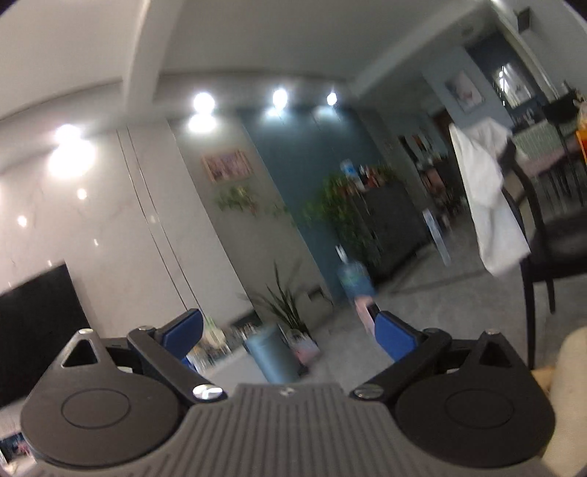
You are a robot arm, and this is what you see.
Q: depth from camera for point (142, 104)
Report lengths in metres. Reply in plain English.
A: Seen from the camera, point (142, 104) lies at a depth of 1.71 meters.
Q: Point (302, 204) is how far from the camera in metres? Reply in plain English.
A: Measured from the camera, point (302, 204) is 2.54 meters away.
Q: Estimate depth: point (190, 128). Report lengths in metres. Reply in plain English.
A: The estimated depth of point (190, 128) from the camera is 2.16 meters.
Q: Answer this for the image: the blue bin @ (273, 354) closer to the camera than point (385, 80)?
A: Yes
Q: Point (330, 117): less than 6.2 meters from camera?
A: Yes
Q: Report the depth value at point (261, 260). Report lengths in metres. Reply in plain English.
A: Point (261, 260) is at a depth of 2.18 meters.
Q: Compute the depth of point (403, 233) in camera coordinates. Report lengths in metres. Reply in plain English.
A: The camera depth at point (403, 233) is 2.71 meters.
